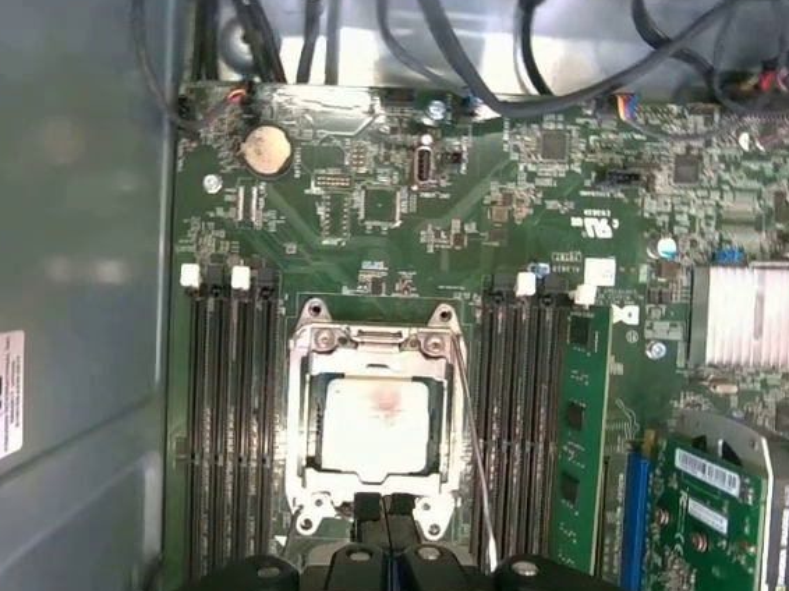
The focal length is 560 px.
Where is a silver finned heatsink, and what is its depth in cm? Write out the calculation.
Pixel: (745, 307)
Opposite edges: (745, 266), (745, 367)
Size in the image = 367 − 266 = 101 px
Actual size ≈ 4.2 cm
Depth = focal length × actual size ÷ size in the image = 560 × 4.2 ÷ 101 = 23.3 cm
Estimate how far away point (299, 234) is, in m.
0.237
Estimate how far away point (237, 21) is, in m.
0.249
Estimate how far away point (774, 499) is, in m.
0.171
